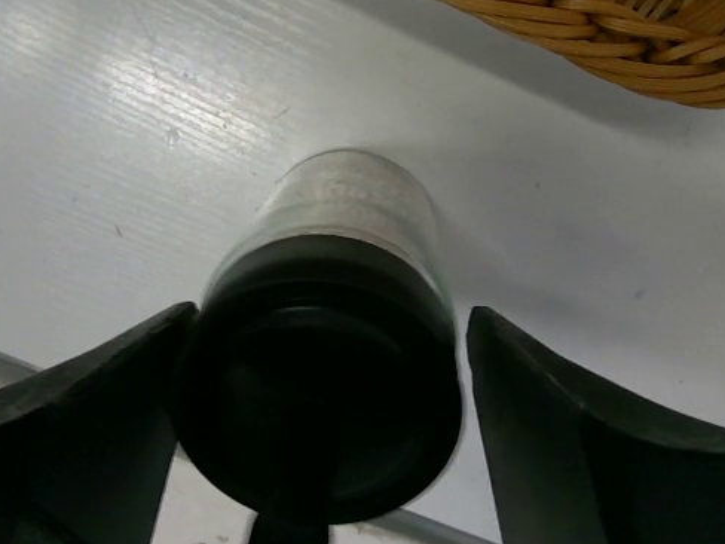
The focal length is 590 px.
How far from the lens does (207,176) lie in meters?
0.212

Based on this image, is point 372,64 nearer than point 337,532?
Yes

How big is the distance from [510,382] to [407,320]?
2.3 cm

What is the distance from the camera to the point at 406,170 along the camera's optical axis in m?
0.208

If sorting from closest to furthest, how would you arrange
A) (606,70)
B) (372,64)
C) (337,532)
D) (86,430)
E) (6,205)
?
1. (86,430)
2. (606,70)
3. (372,64)
4. (6,205)
5. (337,532)

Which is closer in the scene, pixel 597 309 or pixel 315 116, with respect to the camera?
pixel 315 116

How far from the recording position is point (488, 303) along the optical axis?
0.748 feet

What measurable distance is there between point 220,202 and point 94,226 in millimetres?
51

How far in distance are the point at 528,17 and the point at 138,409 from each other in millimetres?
118

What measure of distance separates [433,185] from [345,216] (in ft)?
0.250

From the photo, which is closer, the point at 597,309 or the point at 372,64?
the point at 372,64

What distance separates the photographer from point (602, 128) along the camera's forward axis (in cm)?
19.9

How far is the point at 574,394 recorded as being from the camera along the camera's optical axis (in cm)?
8.9

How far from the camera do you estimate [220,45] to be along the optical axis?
19.3cm

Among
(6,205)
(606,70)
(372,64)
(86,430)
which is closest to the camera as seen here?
(86,430)

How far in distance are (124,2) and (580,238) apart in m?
0.180

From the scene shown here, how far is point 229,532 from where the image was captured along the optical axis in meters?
0.276

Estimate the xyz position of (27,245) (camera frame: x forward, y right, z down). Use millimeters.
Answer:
(226, -132, -10)

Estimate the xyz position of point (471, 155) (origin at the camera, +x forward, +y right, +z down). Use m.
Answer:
(0.205, 0.038, -0.041)

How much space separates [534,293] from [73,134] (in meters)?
0.181

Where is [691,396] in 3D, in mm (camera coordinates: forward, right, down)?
(241, 134, 50)

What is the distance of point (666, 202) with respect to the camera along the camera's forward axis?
0.685 feet

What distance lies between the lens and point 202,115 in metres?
0.203
